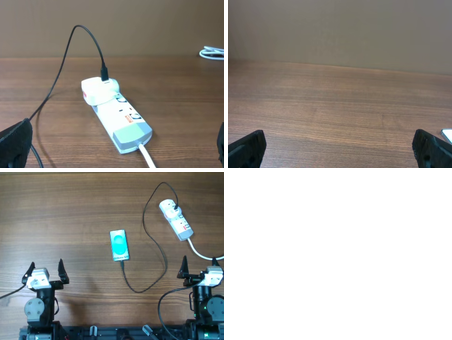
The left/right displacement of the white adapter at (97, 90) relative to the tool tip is 5.3 cm to the left.
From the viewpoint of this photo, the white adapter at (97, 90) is 36.2 cm away.
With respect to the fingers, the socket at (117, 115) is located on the left.
